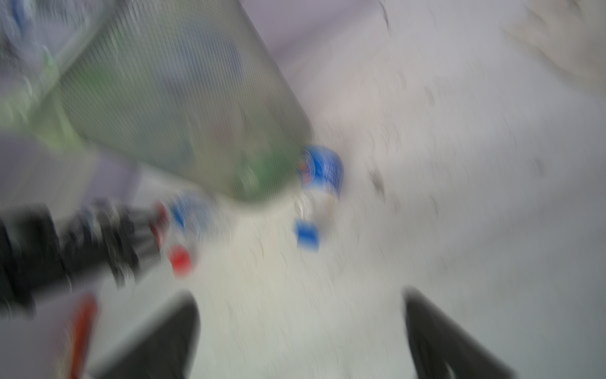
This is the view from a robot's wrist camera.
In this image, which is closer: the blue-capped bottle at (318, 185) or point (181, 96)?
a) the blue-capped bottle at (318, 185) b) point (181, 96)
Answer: b
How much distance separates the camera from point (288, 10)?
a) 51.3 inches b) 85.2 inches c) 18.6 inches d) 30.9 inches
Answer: c
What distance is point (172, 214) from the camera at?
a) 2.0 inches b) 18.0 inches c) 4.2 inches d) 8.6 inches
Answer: b
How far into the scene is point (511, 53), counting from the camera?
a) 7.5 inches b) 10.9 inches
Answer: b
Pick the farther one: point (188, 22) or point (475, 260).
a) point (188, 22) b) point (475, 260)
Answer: b
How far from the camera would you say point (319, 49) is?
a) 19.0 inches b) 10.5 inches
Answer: a
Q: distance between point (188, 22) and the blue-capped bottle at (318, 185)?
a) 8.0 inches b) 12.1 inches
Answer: a
